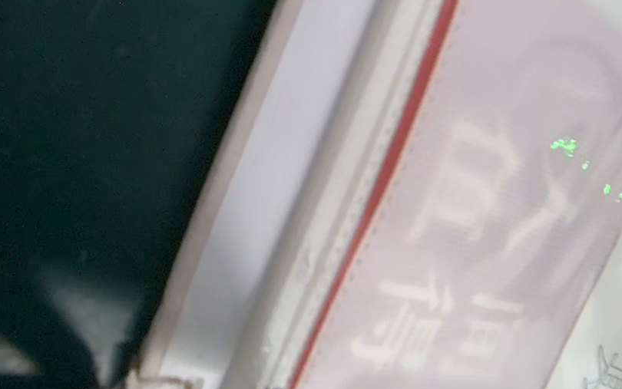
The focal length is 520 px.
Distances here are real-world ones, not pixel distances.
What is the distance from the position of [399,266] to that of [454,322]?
2.5 centimetres

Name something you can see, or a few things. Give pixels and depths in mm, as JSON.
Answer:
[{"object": "red card", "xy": [517, 164], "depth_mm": 128}]

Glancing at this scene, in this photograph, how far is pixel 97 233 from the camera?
0.255 feet

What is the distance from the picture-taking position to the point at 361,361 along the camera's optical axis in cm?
11.9

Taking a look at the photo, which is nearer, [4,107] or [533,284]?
[4,107]

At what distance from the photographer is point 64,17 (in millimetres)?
64

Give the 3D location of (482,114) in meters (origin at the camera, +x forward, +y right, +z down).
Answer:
(0.116, 0.033, -0.016)

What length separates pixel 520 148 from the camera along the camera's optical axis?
0.414ft

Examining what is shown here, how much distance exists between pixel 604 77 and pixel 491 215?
42 millimetres

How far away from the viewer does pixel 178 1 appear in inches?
2.86

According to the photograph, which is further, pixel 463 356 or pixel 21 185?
pixel 463 356

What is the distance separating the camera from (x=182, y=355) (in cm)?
9.3

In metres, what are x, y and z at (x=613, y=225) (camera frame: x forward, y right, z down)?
(0.157, 0.075, 0.006)

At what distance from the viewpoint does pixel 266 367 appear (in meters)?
0.10

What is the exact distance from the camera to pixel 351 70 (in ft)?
0.31

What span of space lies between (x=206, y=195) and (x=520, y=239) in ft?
0.27

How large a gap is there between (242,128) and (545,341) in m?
0.11

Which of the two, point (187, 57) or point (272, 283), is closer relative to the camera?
point (187, 57)
